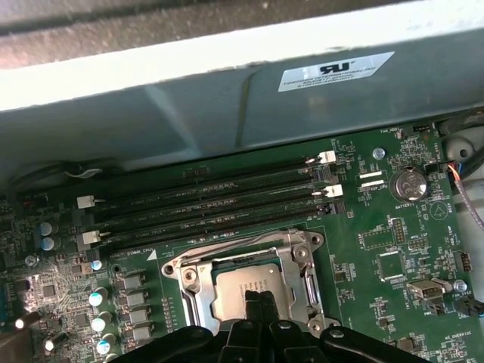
(1) How wide do my fingers need to spread to hold the coin battery? Tell me briefly.
Solution: It's about 23 millimetres across.
(2) Measure how far the coin battery at (414,184) and the cpu cover at (234,287) are from each other. Tell me briefly.
Solution: Close to 130 millimetres.
(3) Tell me how far into the scene the coin battery sits, measured from the camera. Tell me briefly.
Solution: Maybe 189 millimetres.
